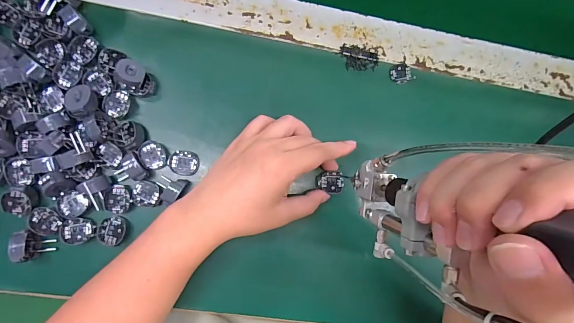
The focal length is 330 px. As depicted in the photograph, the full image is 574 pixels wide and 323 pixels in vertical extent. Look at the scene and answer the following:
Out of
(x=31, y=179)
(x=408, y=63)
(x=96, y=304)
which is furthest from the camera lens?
(x=408, y=63)

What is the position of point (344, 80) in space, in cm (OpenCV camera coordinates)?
(6.5, -9.2, 36.8)

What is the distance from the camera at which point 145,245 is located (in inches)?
11.29

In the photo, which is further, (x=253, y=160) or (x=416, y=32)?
(x=416, y=32)

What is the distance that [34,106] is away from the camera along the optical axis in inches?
12.39

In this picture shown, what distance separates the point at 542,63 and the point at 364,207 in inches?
11.95

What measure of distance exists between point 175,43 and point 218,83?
0.197 feet

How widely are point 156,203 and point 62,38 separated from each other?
0.601 feet

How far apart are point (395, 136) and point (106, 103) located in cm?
31.1

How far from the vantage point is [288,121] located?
0.32 meters

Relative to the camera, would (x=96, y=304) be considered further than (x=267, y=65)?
No

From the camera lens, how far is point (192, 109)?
34.5cm

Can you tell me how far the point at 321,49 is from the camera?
1.184 ft

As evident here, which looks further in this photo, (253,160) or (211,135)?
(211,135)

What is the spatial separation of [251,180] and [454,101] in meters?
0.26

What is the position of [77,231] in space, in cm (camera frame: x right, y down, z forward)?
(-20.3, 6.8, 31.6)

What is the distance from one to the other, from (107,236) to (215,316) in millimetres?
137

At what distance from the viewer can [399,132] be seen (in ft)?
1.24

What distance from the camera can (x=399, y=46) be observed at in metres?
0.37

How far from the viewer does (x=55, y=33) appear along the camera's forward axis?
31.6 centimetres

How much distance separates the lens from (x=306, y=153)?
293 mm

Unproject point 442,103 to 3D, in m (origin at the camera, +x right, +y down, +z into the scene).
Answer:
(0.182, -0.068, 0.380)

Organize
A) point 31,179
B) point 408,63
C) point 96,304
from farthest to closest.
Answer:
point 408,63, point 31,179, point 96,304
